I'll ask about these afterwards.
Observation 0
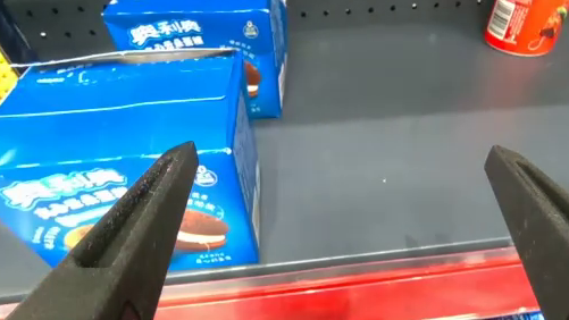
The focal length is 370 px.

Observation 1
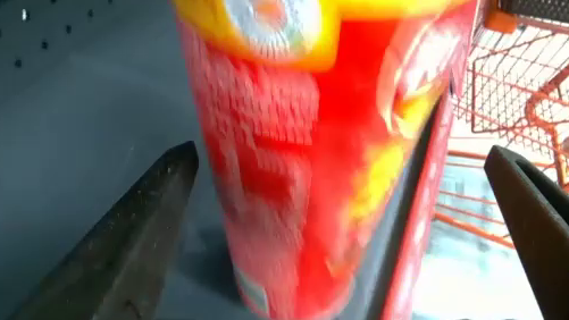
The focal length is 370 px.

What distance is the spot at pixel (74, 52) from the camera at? 0.267 meters
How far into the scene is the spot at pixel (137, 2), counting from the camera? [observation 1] 0.305 meters
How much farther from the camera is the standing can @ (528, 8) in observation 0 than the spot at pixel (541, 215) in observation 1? 0.224 meters
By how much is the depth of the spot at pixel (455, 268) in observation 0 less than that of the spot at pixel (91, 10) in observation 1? 0.076 meters
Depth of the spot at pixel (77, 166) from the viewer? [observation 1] 0.219 meters
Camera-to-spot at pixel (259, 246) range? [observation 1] 0.124 meters
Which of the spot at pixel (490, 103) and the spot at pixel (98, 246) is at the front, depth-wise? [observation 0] the spot at pixel (98, 246)
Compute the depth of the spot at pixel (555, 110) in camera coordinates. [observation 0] 0.267 meters
